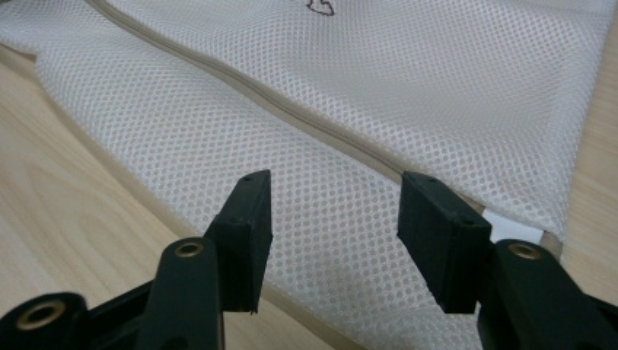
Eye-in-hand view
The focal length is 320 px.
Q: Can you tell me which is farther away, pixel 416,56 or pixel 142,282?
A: Pixel 416,56.
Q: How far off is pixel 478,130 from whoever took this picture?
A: 0.179 meters.
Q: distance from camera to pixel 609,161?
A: 0.177 meters.
